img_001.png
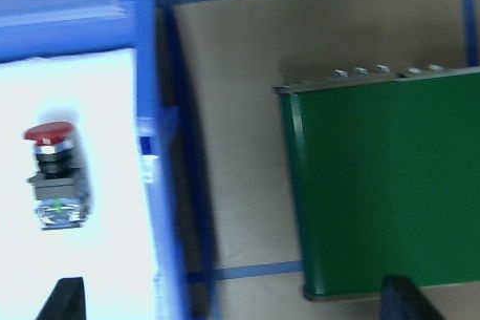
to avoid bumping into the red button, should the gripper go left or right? right
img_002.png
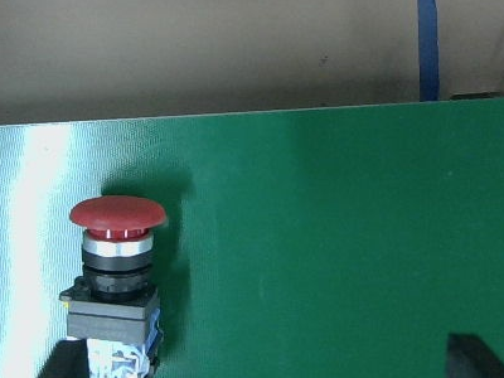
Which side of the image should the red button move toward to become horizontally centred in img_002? right
